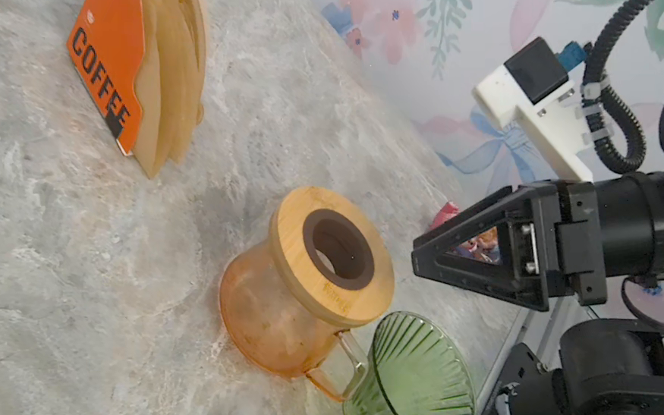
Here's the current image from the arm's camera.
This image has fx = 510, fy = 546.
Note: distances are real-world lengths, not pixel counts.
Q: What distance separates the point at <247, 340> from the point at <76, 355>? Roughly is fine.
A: 11 centimetres.
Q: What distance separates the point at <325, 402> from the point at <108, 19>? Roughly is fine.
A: 33 centimetres.
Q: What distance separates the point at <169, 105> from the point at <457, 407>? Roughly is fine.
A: 30 centimetres.
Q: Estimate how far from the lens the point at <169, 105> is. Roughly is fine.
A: 39 centimetres.
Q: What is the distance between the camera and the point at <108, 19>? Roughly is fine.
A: 39 centimetres.
